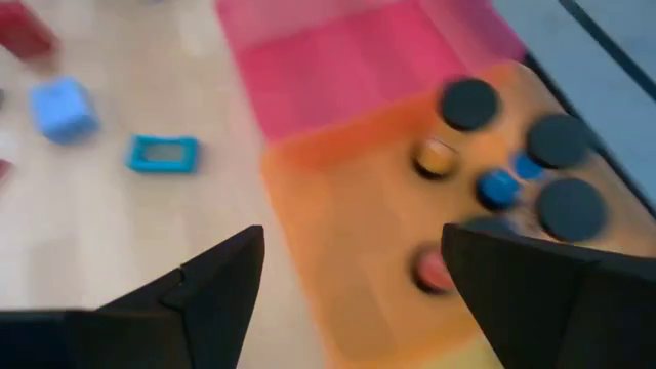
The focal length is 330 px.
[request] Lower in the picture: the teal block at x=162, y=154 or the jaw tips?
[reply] In the picture, the jaw tips appear lower than the teal block at x=162, y=154.
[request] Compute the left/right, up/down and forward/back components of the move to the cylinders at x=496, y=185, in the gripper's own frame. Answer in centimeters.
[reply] Using the gripper's own axes, the move from the fingertips to the cylinders at x=496, y=185 is 14.1 cm to the right, 4.9 cm down and 18.2 cm forward.
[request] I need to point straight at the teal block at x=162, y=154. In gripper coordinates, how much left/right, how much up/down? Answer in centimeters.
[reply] Shift 17.4 cm to the left and 3.3 cm down.
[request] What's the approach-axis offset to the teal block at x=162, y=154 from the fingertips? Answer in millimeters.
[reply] The teal block at x=162, y=154: 225 mm.
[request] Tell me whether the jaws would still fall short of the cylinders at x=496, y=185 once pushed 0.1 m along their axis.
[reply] yes
